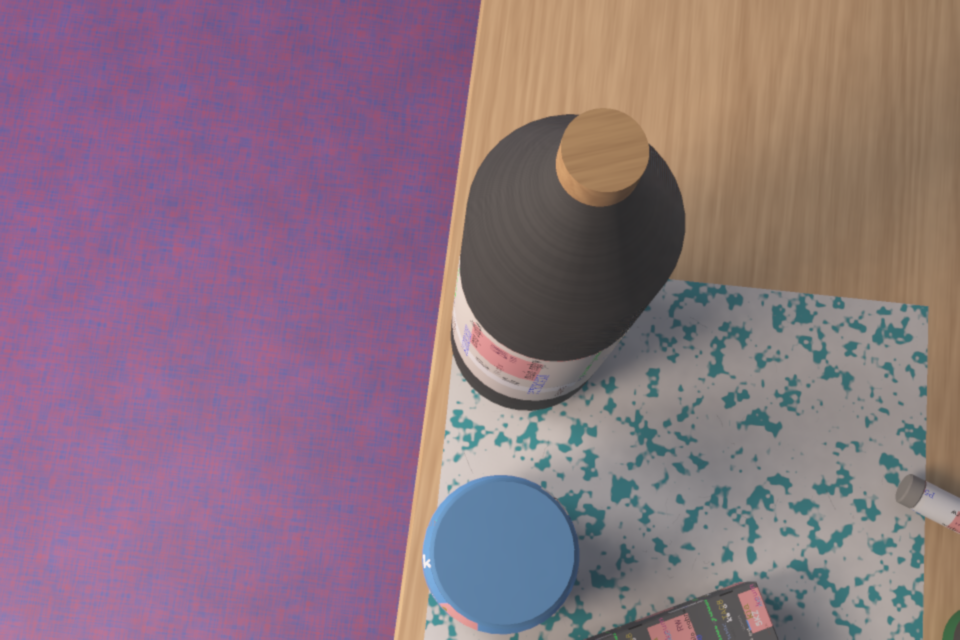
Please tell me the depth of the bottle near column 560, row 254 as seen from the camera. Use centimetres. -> ~46.3 centimetres.
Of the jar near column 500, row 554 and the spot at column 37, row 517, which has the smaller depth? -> The jar near column 500, row 554.
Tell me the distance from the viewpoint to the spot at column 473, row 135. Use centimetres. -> ~75.3 centimetres.
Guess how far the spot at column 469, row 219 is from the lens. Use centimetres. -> ~49.6 centimetres.
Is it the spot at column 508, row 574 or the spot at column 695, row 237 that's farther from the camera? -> The spot at column 695, row 237.
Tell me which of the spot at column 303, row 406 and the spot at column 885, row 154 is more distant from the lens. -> The spot at column 303, row 406.
